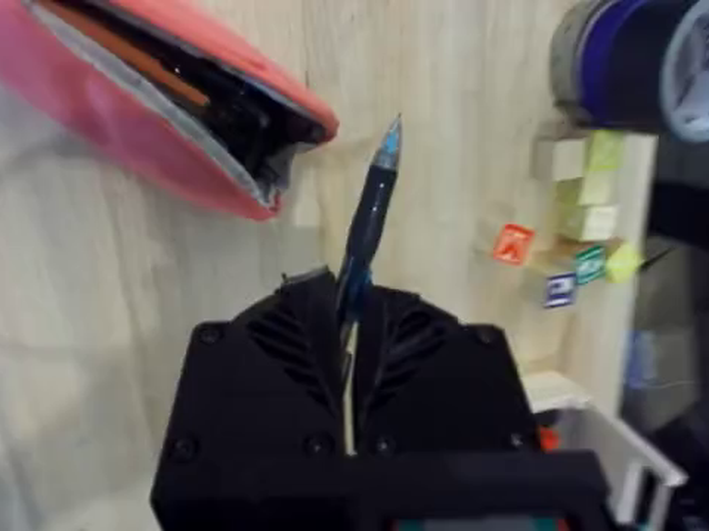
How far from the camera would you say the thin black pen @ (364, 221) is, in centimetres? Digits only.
19.0
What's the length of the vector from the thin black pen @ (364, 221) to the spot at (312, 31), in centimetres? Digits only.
21.1
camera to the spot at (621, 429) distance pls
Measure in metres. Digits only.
0.436
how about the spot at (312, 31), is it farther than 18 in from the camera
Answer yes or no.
No.
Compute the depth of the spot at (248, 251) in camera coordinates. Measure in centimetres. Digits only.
37.7
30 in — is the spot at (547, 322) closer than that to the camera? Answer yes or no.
Yes.
